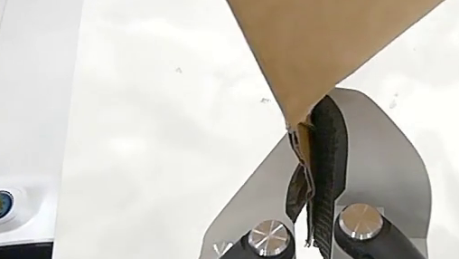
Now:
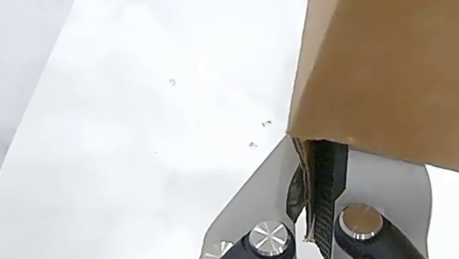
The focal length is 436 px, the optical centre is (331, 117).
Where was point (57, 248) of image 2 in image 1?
[125, 240]
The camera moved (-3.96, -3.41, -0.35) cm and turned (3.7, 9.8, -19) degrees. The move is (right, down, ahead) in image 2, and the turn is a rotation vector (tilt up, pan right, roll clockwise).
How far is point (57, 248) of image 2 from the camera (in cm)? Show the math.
Match in image 1: (125, 240)
Lens distortion: small
With the camera's turn undone = (125, 240) rotated by (-3.7, -9.8, 19) degrees = (-18, 189)
Disparity in x = -18 - 57 = -75 px
Pixels from centre = -18 - 331 = -349 px
Depth = (focal length * move right - pixels from centre * move ahead) / disparity = (436 * (-3.96) - (-349) * (-0.35)) / (-75) = (-1726.56 - 122.15) / (-75) = -1848.71 / (-75) = 24.6 cm
